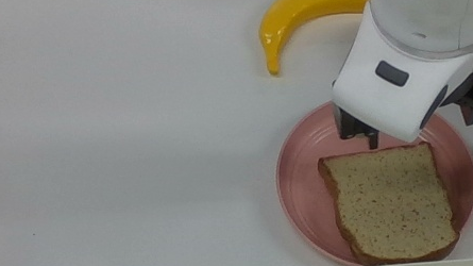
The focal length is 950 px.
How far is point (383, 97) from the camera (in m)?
0.61
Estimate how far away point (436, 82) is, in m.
0.61
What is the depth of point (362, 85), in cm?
61.5
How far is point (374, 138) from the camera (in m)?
0.79
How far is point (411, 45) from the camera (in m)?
0.60
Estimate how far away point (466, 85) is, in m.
0.68
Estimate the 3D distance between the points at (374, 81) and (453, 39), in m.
0.06
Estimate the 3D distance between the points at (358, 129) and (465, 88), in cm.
11.8
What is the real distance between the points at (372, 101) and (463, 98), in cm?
15.4
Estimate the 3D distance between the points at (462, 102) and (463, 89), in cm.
6.5
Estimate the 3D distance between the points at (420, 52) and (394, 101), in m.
0.04
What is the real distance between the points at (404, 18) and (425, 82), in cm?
4.7
